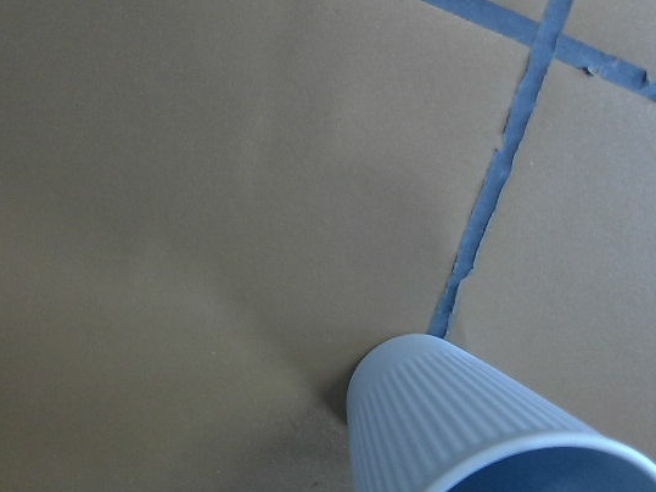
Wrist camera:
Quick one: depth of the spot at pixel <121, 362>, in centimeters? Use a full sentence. From the viewpoint of this photo, the spot at pixel <121, 362> is 21.8 centimeters away.
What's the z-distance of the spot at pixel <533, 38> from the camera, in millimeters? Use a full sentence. The spot at pixel <533, 38> is at a depth of 222 millimeters.
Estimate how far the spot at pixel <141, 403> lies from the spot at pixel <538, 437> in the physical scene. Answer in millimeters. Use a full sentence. The spot at pixel <538, 437> and the spot at pixel <141, 403> sit about 148 millimeters from each other.
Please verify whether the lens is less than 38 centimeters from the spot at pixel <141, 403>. yes
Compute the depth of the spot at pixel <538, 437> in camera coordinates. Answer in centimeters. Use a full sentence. Along the camera's viewing axis, the spot at pixel <538, 437> is 14.4 centimeters out.
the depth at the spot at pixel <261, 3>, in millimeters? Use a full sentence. In this image, the depth of the spot at pixel <261, 3> is roughly 205 millimeters.
